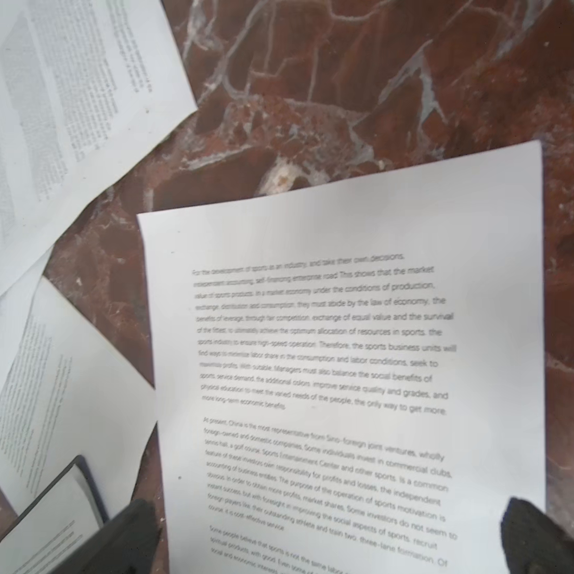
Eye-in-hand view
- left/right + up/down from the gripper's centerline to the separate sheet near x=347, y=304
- 1.2cm to the right and 1.5cm up in the tool frame.
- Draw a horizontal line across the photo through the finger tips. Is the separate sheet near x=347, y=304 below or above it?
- The separate sheet near x=347, y=304 appears above the finger tips in the photo.
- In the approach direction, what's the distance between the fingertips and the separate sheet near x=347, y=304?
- Still 9.1cm.
